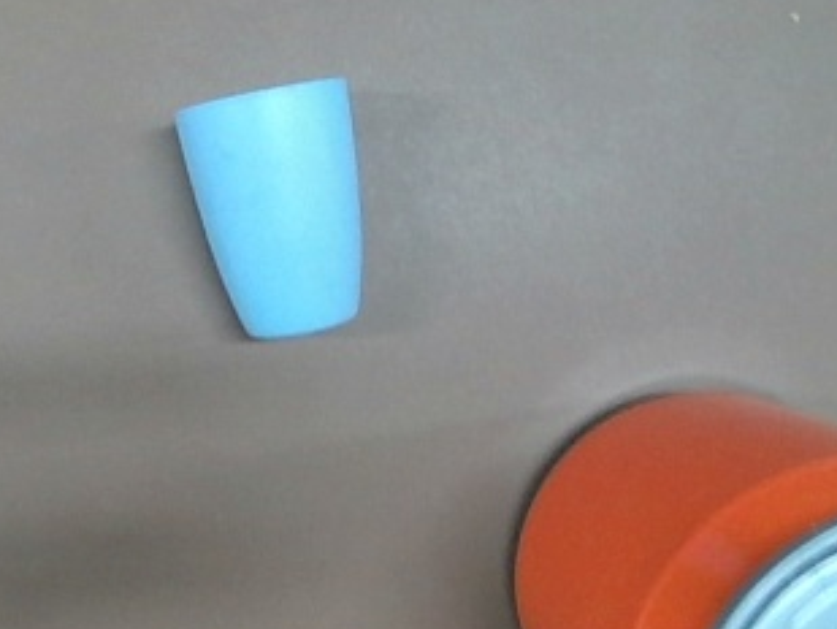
Q1. Would lifting the cup straight up in the picture leave it on the right side of the image?
A1. No

Q2. Moving sideways, through which edge could the cup leave the frame only after the longer trip: right or left?
A2. Right

